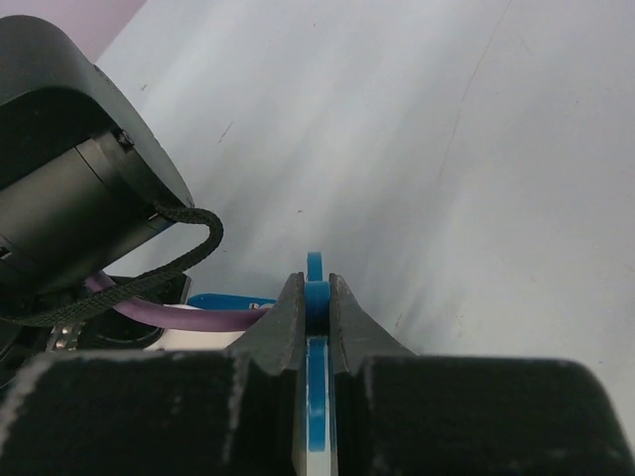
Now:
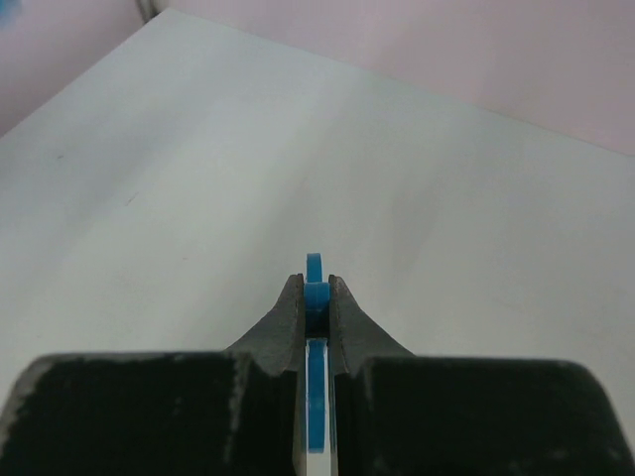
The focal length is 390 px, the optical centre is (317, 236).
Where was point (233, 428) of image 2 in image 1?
on the gripper
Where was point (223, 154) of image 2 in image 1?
[344, 53]
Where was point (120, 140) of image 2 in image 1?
[209, 56]
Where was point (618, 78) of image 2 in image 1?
out of view
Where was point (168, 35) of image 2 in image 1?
out of view
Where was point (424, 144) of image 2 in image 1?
out of view
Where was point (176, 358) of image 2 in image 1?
on the gripper
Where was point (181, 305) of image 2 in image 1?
hidden
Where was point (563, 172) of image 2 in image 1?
out of view
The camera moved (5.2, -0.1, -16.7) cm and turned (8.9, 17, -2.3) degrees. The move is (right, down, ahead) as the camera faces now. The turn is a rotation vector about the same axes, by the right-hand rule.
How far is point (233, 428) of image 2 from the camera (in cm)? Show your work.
Match in image 1: it moves with the camera, so can't triangulate
Estimated depth ≈ 3.2 cm
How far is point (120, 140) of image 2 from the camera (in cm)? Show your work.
Match in image 1: (209, 56)
Lens distortion: small
With the camera's turn undone = (209, 56) rotated by (-8.9, -17, 2.3) degrees = (88, 100)
Parallax in y = 100 - 140 = -40 px
Pixels from centre = 100 - 236 = -136 px
Depth = (focal length · move down - pixels from centre · move ahead) / parallax = (390 · (-0.1) - (-136) · (-16.7)) / (-40) = (-39 - 2271.2) / (-40) = -2310.2 / (-40) = 57.8 cm
